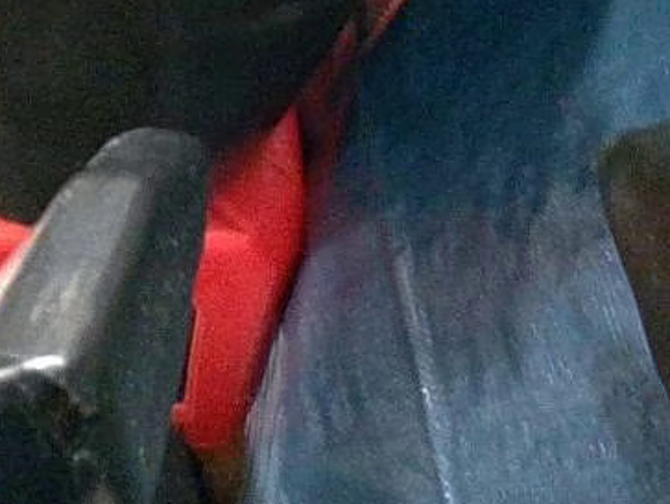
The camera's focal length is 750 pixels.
the stool at x=246, y=246 → point x=102, y=181 length - 37.2 centimetres
point x=28, y=0 z-depth - 20.9 centimetres
the stool at x=246, y=246 or point x=96, y=198 in front - point x=96, y=198
the blue cloth at x=562, y=303 z distance from camera - 23.5 centimetres
